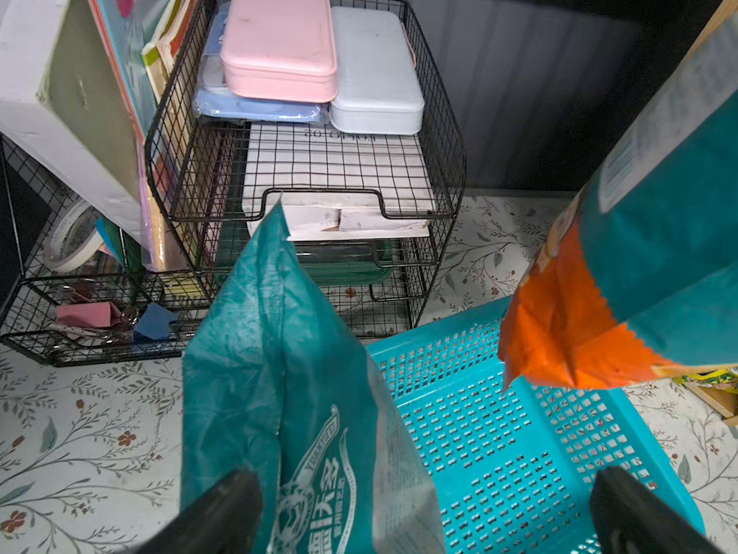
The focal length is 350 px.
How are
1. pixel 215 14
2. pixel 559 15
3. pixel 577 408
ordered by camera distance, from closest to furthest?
1. pixel 577 408
2. pixel 215 14
3. pixel 559 15

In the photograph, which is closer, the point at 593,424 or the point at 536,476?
the point at 593,424

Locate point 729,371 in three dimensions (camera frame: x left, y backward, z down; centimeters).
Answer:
(-44.7, -37.0, 11.0)

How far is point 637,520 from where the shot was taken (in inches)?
2.57

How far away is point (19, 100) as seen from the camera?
0.263 metres

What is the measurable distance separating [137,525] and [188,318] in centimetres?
19.8

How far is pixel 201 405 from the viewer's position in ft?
0.492

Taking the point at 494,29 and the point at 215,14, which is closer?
the point at 215,14

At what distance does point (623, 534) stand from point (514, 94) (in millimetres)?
577

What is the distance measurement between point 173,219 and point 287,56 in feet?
0.493

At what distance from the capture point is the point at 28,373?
1.414ft

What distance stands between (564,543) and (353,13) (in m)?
0.588

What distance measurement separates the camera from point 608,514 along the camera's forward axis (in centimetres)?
7.7

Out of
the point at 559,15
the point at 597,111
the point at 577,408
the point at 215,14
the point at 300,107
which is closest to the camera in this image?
the point at 300,107

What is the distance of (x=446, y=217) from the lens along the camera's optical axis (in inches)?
11.76

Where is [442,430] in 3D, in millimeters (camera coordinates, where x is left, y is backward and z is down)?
(-88, -398, 168)

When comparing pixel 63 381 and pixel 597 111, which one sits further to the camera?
pixel 597 111

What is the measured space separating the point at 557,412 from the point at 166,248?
0.445m

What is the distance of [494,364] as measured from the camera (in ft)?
1.441

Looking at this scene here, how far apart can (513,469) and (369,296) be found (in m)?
0.268

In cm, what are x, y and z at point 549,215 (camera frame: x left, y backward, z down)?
(-33.2, -60.4, -10.5)

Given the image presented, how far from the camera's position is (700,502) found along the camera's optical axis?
0.354 meters

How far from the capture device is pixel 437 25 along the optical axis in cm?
45.4
